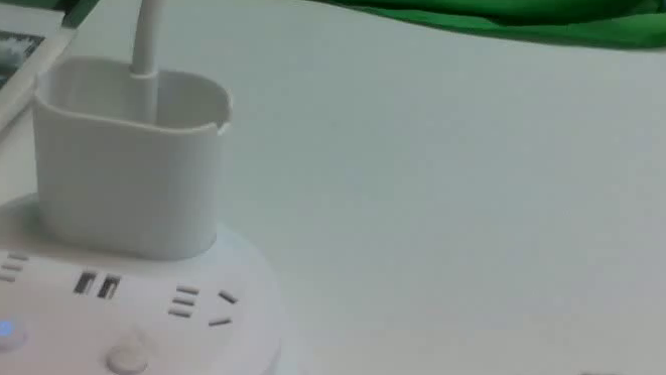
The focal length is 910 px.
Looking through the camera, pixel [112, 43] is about 513 millimeters away.
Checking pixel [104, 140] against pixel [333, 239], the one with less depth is pixel [104, 140].
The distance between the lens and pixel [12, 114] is 410 millimeters.
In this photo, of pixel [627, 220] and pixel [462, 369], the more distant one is pixel [627, 220].
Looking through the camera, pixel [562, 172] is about 495 millimeters away.
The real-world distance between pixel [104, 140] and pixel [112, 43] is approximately 215 millimeters.
